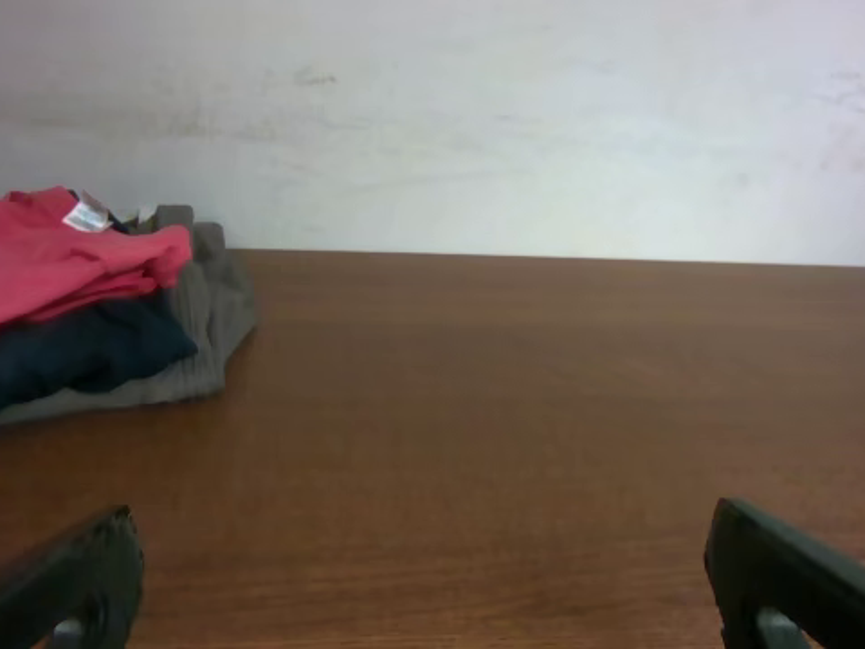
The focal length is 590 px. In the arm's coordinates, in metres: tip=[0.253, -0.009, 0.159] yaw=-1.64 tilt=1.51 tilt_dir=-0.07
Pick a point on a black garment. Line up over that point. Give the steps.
Black garment: at (109, 343)
Where the gripper would land: below the image
Offset right in the image ≈ -0.179 m
Offset up in the image ≈ 0.225 m
Image right, in the arm's axes = (cos(yaw), sin(yaw)) = (cos(-1.64), sin(-1.64)) = (-0.069, -0.998)
Image up, in the arm's axes = (-sin(yaw), cos(yaw)) = (0.998, -0.069)
Move = offset right × image right + offset up × image up = -0.179 × (-0.069, -0.998) + 0.225 × (0.998, -0.069) = (0.237, 0.163) m
Goal = tip + move = (0.253, -0.009) + (0.237, 0.163) = (0.490, 0.154) m
Length of the move = √(0.237² + 0.163²) = 0.288 m
Lined up already (within 0.02 m)? 0.288 ≥ 0.02, so no
